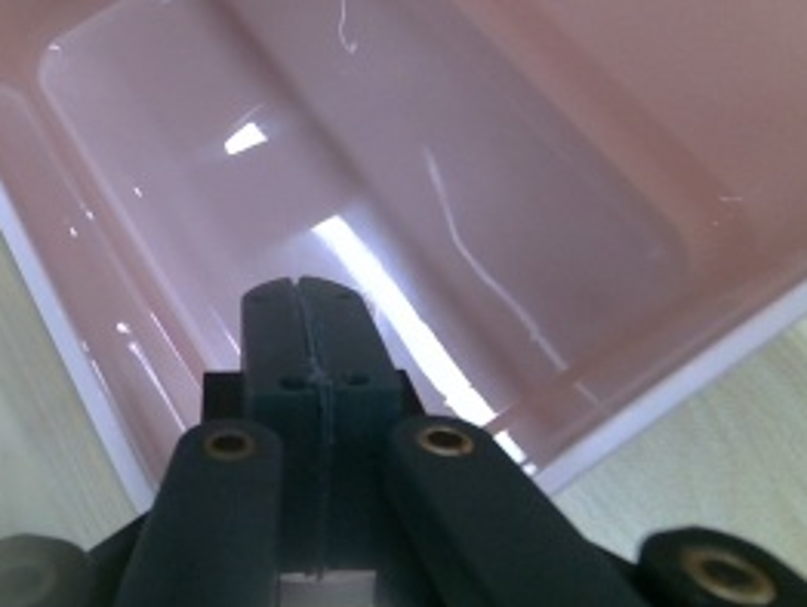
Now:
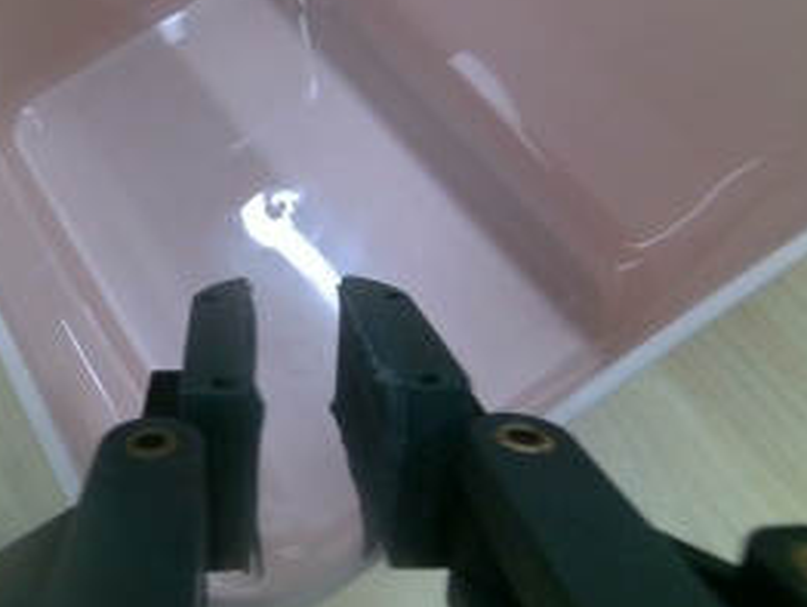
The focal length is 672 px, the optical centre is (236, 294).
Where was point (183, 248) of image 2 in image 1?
[222, 193]
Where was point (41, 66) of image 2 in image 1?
out of view
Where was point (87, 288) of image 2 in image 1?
[119, 234]
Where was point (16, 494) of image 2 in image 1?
[38, 450]
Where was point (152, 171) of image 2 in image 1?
[191, 110]
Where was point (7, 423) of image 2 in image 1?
[30, 375]
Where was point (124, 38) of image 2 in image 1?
out of view
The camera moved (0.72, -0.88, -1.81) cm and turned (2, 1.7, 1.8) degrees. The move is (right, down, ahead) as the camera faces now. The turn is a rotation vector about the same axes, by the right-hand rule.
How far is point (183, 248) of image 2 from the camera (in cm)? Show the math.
Match in image 1: (222, 193)
Lens distortion: small
With the camera's turn undone = (222, 193) rotated by (-2, -1.7, -1.8) degrees = (199, 218)
Shift in y = 218 - 248 = -30 px
Pixels from centre = 218 - 294 = -76 px
Depth = (focal length × move down - pixels from centre × move ahead) / shift = (672 × (-0.88) - (-76) × (-1.81)) / (-30) = (-591.36 - 137.56) / (-30) = -728.92 / (-30) = 24.3 cm
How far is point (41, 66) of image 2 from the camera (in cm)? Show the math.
Match in image 1: out of view, so can't triangulate
Depth by eye ≈ 27.0 cm
